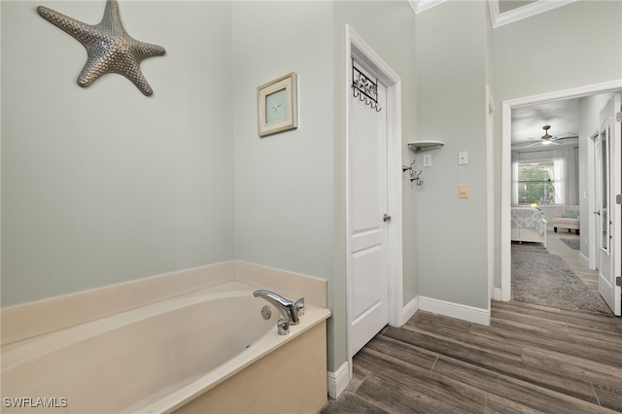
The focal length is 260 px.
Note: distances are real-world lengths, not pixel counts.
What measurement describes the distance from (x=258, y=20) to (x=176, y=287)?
178cm

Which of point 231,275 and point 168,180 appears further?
point 231,275

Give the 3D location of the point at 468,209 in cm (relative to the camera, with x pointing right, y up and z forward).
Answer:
(140, -2, 234)

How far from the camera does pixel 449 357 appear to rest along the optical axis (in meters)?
1.78

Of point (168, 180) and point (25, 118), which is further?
point (168, 180)

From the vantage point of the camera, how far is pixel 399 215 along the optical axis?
2.23m

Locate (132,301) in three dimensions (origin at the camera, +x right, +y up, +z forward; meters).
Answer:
(-0.95, -0.50, 1.41)

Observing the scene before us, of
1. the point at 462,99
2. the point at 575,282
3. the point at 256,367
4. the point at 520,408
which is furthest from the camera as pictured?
the point at 575,282

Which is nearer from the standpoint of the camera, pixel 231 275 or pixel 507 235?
pixel 231 275

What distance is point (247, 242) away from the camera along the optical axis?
1.85 m

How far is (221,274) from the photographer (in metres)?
1.82

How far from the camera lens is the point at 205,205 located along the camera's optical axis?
5.73 feet

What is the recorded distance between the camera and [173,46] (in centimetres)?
157

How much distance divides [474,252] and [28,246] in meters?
2.90

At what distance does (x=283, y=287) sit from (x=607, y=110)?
3.56 meters

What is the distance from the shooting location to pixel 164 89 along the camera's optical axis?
1540 mm

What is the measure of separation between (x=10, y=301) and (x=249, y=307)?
3.34 ft

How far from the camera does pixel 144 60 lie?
1.45 meters

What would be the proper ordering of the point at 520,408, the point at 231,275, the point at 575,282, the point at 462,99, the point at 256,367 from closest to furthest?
the point at 256,367, the point at 520,408, the point at 231,275, the point at 462,99, the point at 575,282

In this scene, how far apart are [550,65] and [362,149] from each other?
2294 millimetres

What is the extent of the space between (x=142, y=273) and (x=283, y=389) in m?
0.97

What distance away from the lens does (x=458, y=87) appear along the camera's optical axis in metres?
2.38

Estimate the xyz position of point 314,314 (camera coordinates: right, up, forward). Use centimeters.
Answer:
(2, -55, 136)
